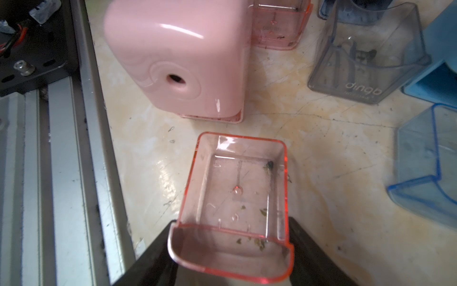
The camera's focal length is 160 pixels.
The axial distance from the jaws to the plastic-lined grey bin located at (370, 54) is 3.9 inches.
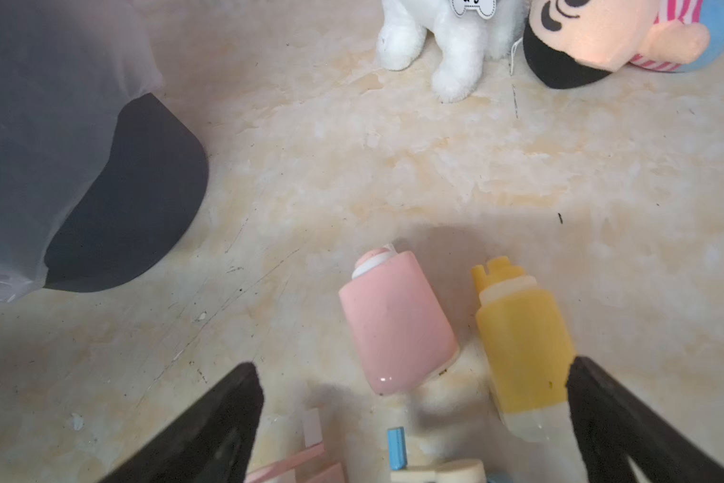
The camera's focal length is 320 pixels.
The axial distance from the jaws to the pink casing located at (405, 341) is 2.7 inches.
